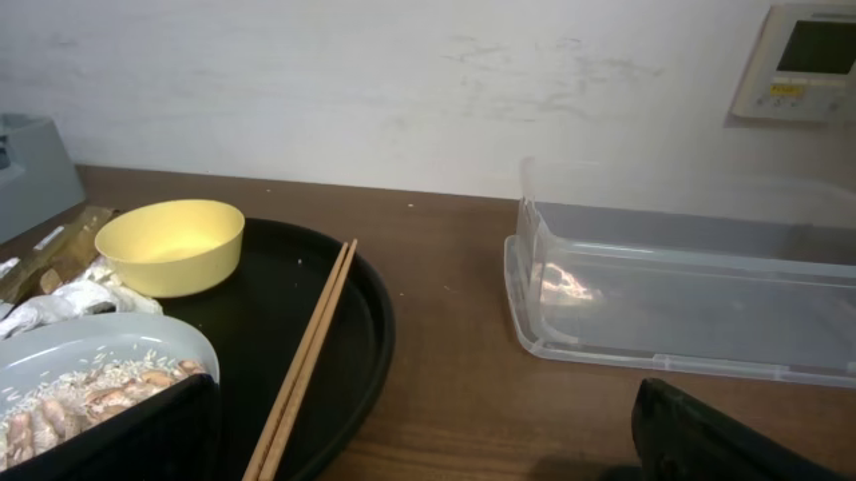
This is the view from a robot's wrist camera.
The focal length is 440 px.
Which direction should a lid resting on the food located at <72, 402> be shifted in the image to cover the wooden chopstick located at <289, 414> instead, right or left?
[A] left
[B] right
B
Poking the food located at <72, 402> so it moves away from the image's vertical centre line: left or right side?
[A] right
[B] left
A
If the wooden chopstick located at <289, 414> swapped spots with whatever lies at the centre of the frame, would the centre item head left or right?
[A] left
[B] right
A
